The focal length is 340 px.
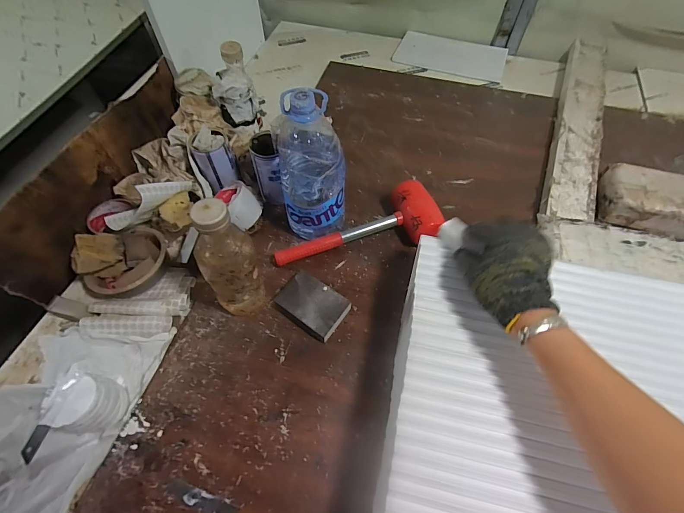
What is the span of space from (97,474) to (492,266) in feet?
1.82

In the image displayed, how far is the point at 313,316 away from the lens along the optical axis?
20.07 inches

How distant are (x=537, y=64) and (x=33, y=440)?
50.95 inches

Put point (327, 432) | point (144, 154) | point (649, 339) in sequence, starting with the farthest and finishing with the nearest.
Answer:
point (144, 154) > point (649, 339) > point (327, 432)

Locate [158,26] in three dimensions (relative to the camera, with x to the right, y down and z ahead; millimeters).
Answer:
(-357, -447, 663)

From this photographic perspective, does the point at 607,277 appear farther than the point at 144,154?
No

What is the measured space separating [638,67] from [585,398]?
1082mm

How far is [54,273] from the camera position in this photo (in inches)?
24.62

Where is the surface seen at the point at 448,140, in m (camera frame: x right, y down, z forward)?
(0.236, -0.258, 0.758)

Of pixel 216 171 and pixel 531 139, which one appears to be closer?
pixel 216 171

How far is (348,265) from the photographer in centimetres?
58.9

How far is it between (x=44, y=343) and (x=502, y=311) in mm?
676

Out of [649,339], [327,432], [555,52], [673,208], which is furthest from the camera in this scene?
[555,52]

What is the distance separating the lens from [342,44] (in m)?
1.03

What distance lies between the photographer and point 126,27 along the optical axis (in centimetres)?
110.2

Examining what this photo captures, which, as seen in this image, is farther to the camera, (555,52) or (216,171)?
(555,52)

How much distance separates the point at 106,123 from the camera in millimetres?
619

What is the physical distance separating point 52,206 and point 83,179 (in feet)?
0.23

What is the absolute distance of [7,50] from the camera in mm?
1080

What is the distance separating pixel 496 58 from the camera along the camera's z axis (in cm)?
95.8

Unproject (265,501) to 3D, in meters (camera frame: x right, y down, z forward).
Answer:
(-0.093, 0.299, 0.415)

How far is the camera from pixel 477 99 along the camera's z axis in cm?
84.3

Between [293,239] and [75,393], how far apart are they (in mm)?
377
